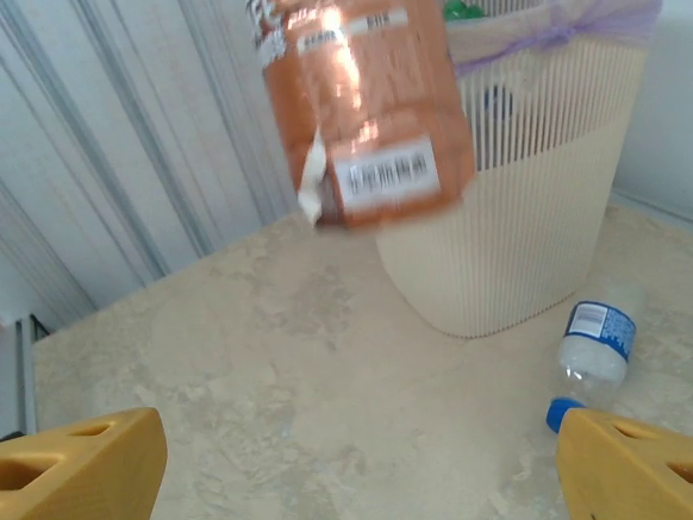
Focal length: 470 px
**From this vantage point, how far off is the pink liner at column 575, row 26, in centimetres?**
28.5 cm

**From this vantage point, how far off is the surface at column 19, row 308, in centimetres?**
65.4 cm

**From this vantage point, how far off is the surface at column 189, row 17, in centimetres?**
60.0 cm

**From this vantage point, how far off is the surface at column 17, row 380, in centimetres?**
56.4 cm

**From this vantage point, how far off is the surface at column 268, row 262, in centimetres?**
64.5 cm

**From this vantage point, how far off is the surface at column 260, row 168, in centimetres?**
74.7 cm

